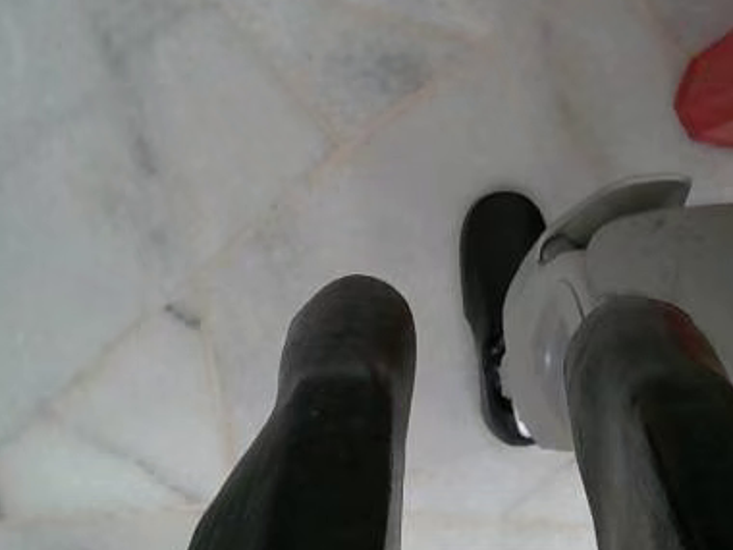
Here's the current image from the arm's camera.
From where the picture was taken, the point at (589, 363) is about 89 mm away.
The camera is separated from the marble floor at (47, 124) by 661 mm.
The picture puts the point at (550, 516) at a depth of 634 mm.
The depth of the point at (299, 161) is 638 mm.
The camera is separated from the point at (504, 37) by 611 mm.
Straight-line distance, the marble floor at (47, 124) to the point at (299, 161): 207 mm.
